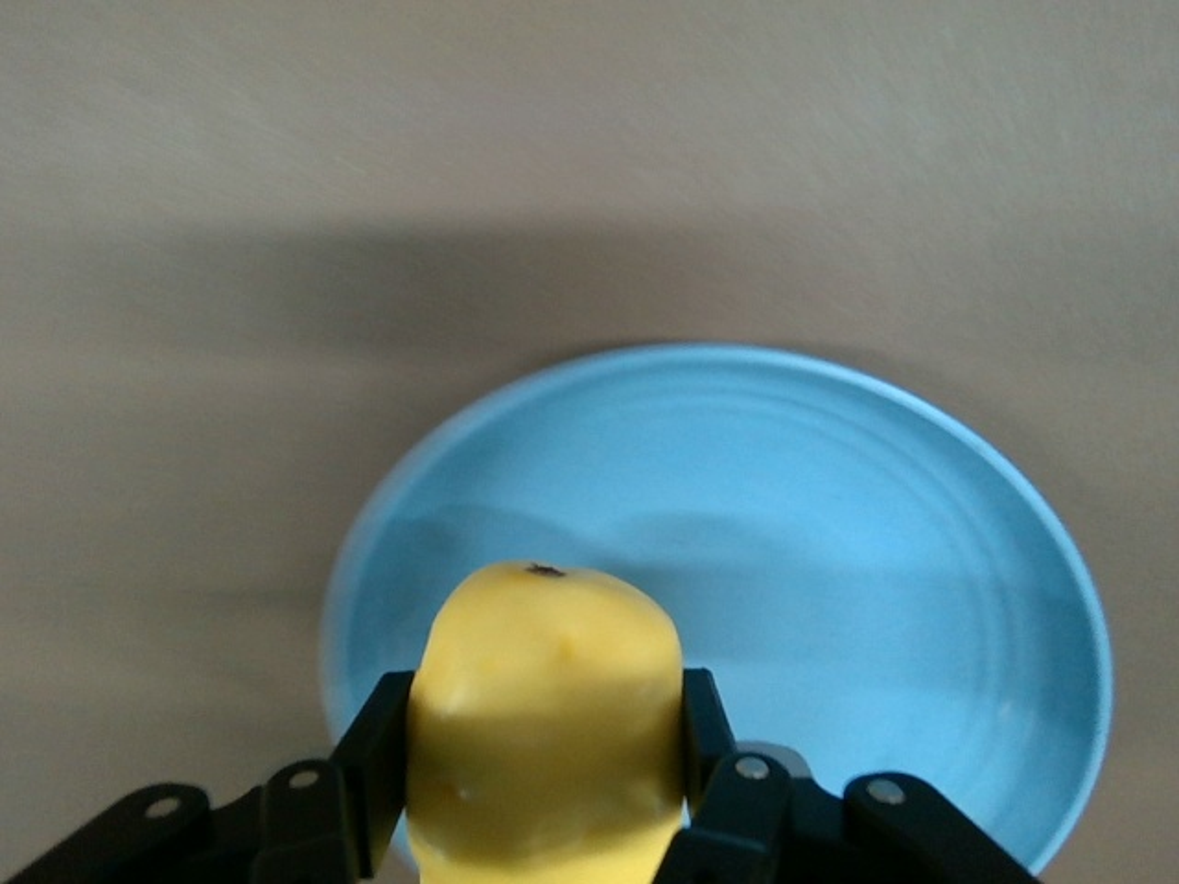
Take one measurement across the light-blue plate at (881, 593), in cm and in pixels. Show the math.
Real span ≈ 18.8 cm
Opposite edges: (368, 507), (1107, 649)
Apparent span = √((1107 − 368)² + (649 − 507)²) = 753 px
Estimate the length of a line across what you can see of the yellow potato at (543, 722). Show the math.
Real span ≈ 5.3 cm
Opposite edges: (409, 722), (678, 722)
Apparent span = 678 − 409 = 269 px
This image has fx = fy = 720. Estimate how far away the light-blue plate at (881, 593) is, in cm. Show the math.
Depth = focal length × real span ÷ apparent span = 720 × 18.8 ÷ 753 = 18.0 cm
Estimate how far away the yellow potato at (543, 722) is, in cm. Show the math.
Depth = focal length × real span ÷ apparent span = 720 × 5.3 ÷ 269 = 14.2 cm
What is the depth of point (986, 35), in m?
0.155
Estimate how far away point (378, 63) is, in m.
0.173
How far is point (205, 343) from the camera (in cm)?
20.2
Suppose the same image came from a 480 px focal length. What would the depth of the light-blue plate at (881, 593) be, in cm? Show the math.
Depth = focal length × real span ÷ apparent span = 480 × 18.8 ÷ 753 = 12.0 cm
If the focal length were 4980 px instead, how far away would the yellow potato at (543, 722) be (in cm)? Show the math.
Depth = focal length × real span ÷ apparent span = 4980 × 5.3 ÷ 269 = 98.1 cm
